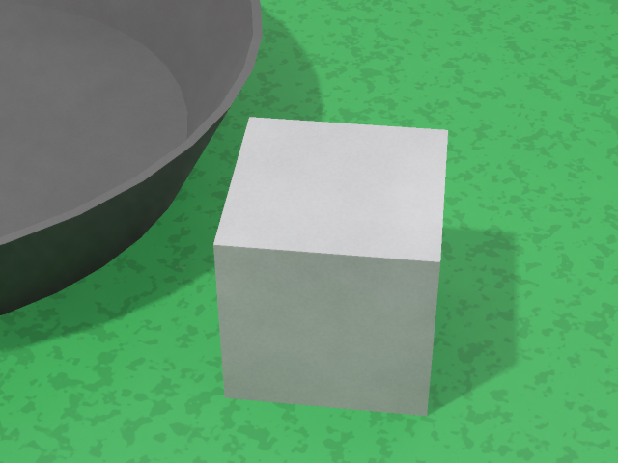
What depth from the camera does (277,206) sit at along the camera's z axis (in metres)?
0.301

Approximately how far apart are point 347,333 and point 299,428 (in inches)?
1.25

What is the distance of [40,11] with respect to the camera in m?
0.478

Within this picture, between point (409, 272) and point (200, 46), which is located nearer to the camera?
point (409, 272)

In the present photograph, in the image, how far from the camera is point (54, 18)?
1.553 feet

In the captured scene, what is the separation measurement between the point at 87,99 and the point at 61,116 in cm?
1.3

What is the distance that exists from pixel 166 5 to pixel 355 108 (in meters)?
0.083

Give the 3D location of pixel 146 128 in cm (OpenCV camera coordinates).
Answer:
(-5.6, -3.6, 41.5)

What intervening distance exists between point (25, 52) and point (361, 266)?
21.8 centimetres

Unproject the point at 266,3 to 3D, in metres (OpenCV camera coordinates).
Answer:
(-0.017, -0.093, 0.490)

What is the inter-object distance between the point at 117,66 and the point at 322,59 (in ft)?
0.252

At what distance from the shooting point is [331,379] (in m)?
0.315

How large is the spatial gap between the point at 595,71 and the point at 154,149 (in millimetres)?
168

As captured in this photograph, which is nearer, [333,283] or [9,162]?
[333,283]

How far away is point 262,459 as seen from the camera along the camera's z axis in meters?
0.309

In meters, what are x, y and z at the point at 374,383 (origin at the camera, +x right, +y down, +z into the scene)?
(0.017, 0.040, 0.314)

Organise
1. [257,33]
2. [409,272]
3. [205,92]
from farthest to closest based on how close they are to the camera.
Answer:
[205,92] → [257,33] → [409,272]

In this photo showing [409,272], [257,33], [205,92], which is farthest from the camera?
[205,92]

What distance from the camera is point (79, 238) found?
12.99 inches

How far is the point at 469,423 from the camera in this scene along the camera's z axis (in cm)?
31.8

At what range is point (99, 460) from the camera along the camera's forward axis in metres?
0.309

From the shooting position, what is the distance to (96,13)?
1.547 feet

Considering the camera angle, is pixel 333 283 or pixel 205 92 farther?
pixel 205 92
